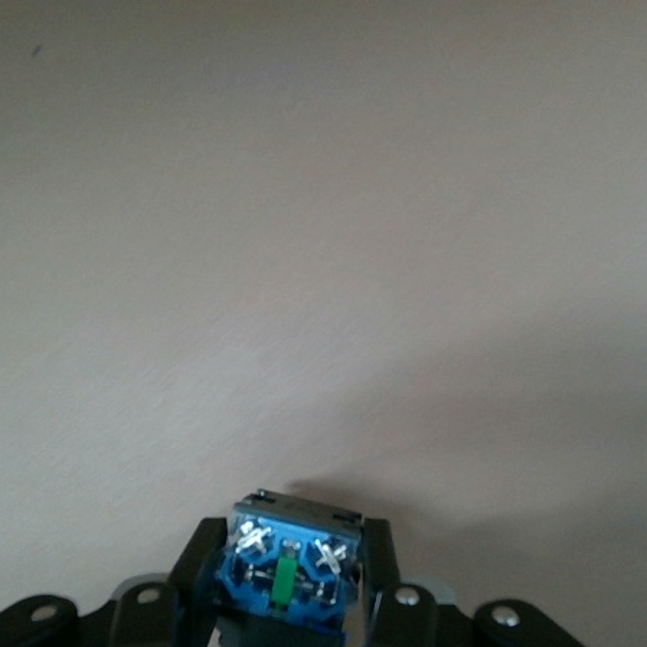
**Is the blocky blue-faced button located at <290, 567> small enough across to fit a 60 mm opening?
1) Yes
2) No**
1)

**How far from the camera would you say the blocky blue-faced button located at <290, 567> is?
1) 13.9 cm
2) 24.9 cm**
1)

